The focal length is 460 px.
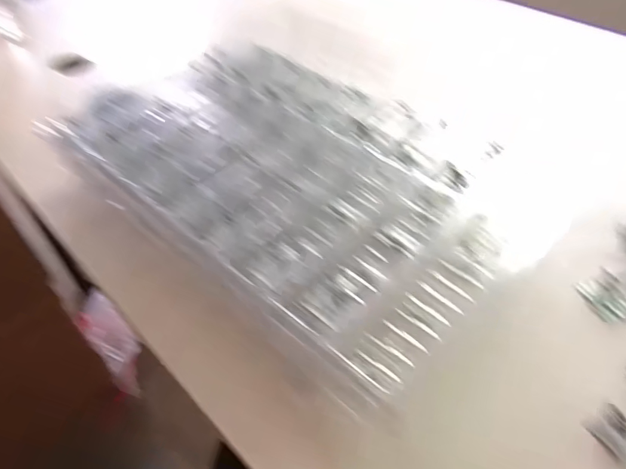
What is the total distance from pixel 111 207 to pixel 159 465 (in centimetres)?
97.6

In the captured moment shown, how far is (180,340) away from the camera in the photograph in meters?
0.39

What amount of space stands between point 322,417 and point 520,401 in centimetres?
17.7

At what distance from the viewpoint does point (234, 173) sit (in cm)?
41.1

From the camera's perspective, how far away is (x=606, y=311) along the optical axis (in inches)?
17.20

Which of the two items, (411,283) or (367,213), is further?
(367,213)

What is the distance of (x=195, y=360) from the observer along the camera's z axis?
15.18 inches

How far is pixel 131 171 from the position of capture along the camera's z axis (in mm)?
401

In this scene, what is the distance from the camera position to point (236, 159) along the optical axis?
0.42 m

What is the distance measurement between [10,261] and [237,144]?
35.90 inches

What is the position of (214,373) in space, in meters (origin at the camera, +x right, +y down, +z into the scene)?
(-0.085, 0.119, 0.390)

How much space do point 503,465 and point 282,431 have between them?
19.4 cm

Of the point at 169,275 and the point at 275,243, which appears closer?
the point at 275,243

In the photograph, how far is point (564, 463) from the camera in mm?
378

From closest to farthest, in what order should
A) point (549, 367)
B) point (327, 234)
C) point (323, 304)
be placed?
point (323, 304)
point (327, 234)
point (549, 367)

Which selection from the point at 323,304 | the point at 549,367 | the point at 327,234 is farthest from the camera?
the point at 549,367

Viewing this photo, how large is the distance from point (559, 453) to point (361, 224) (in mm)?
247

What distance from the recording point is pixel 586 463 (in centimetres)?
36.9

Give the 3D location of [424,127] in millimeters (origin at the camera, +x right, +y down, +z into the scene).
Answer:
(113, -109, 468)

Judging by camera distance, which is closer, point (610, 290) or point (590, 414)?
point (590, 414)

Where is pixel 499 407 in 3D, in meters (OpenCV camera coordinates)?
(0.168, 0.156, 0.421)

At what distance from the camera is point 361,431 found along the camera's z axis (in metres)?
0.39
